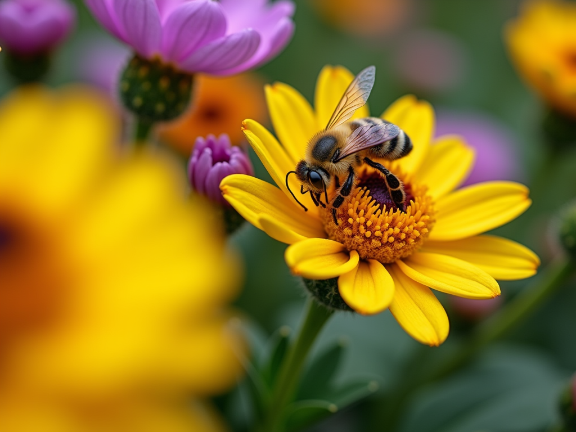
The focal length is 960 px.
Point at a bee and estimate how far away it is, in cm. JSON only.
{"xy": [351, 150], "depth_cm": 12.0}
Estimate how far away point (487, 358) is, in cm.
16.5
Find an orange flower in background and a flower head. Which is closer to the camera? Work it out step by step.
Orange flower in background: pixel (217, 111), depth ≈ 17.5 cm
Flower head: pixel (373, 220), depth ≈ 11.7 cm
Comparison: 11.7 < 17.5
Answer: flower head
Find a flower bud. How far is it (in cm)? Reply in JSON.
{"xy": [215, 169], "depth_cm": 11.7}
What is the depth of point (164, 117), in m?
0.130
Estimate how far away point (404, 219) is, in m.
0.118
